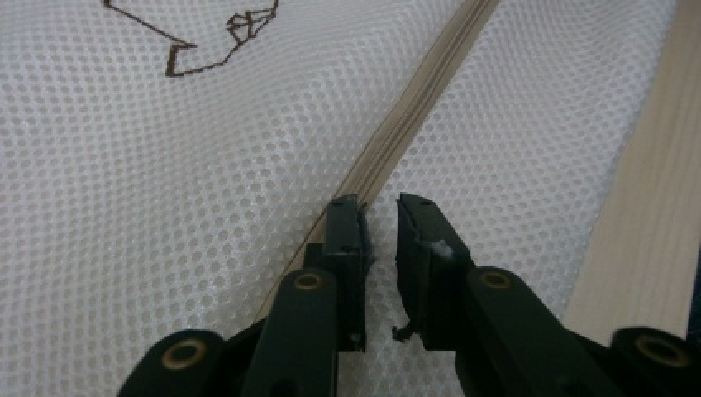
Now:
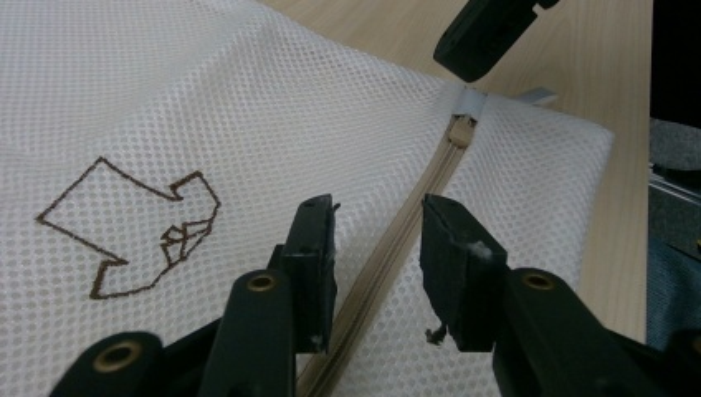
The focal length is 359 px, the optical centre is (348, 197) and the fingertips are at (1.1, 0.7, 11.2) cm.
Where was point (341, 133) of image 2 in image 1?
out of view
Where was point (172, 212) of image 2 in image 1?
[233, 3]
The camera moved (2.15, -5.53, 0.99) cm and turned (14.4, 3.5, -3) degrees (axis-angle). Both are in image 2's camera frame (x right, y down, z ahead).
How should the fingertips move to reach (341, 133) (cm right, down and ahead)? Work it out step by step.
In image 1: out of view, so can't triangulate
Estimated depth ≈ 18.2 cm
Right of the camera = (x − centre x) × depth ÷ focal length = (341 − 348) × 18.2 ÷ 359 = -0.4 cm
Down from the camera = (y − centre y) × depth ÷ focal length = (133 − 197) × 18.2 ÷ 359 = -3.2 cm
From the fingertips = (right, down, depth) − fingertips = (-0.4, -3.2, 18.2) − (1.1, 0.7, 11.2) = (-1.5, -3.9, 7.0) cm
Between the fingers? no
